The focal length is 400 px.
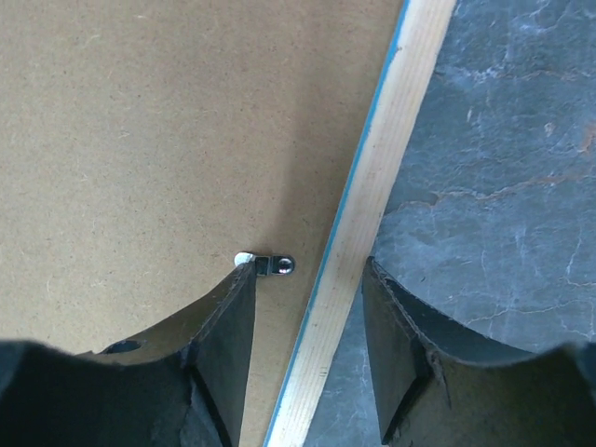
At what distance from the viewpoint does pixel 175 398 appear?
61 millimetres

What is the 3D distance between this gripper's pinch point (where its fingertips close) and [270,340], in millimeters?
44

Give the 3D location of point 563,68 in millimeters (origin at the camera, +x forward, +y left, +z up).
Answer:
(148, -101, 59)

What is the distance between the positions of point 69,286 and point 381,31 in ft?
0.510

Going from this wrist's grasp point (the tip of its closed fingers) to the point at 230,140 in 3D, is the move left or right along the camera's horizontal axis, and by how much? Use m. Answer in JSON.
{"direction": "left", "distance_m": 0.029}

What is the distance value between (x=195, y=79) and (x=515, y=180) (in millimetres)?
130

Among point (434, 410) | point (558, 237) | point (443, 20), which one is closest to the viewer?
point (434, 410)

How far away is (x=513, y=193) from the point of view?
15.9cm

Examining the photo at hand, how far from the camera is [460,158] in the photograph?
156mm

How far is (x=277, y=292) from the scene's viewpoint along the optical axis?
0.551ft

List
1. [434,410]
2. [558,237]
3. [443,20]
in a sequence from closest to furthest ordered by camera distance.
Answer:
1. [434,410]
2. [443,20]
3. [558,237]

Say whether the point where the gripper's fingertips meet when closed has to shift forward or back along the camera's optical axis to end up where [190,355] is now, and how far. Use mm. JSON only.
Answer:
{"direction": "back", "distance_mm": 80}

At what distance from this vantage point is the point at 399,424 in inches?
3.40

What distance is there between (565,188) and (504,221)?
0.028m

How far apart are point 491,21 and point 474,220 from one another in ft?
0.245

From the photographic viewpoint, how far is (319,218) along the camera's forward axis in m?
0.160

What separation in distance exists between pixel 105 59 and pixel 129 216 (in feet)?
0.188

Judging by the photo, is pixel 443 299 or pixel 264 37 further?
pixel 443 299

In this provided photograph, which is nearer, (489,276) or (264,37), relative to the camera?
(264,37)

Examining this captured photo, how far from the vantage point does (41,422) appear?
0.122 feet

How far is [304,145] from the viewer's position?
0.501ft

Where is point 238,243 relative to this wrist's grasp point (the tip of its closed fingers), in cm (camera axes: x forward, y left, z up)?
(1.3, 2.8, 0.9)

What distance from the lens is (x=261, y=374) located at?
0.583 ft

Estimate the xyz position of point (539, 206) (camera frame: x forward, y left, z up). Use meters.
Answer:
(0.161, -0.100, 0.007)

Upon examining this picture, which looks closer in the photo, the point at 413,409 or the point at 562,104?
the point at 413,409

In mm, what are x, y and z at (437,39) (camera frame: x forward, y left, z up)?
(142, -50, 66)

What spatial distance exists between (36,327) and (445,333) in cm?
16.6
